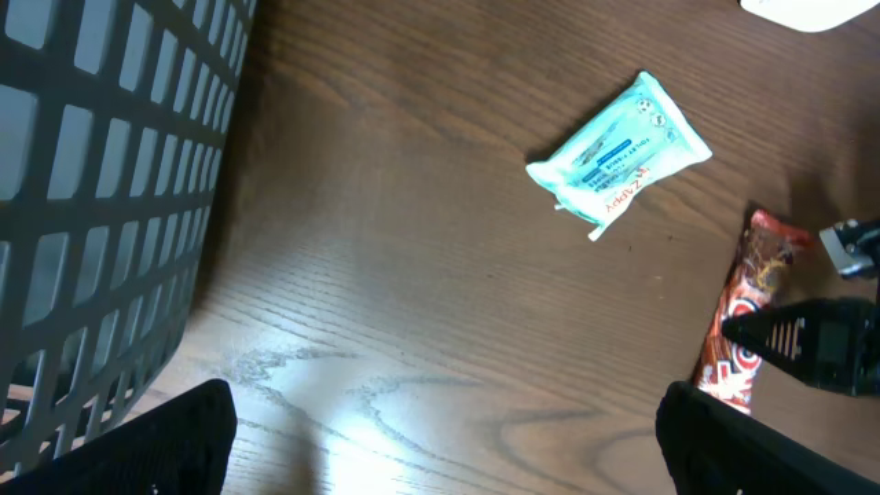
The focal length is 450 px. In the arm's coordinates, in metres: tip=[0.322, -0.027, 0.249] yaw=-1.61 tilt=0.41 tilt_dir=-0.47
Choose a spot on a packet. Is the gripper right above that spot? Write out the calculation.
Packet: pixel (637, 143)
Spot straight below the gripper: (382, 263)
Gap right in the picture ≈ 0.191 m
Gap up in the picture ≈ 0.094 m
Picture right, in the arm's axes = (cos(yaw), sin(yaw)) = (cos(-1.61), sin(-1.61)) = (-0.039, -0.999)
Picture up, in the arm's axes = (-sin(yaw), cos(yaw)) = (0.999, -0.039)
Move = gap right × picture right + gap up × picture up = 0.191 × (-0.039, -0.999) + 0.094 × (0.999, -0.039) = (0.086, -0.194) m
New position = tip + move = (0.322, -0.027) + (0.086, -0.194) = (0.408, -0.221) m
Length of the move = √(0.086² + (-0.194)²) = 0.212 m
Lined up (within 0.02 m)? 0.212 ≥ 0.02, so no
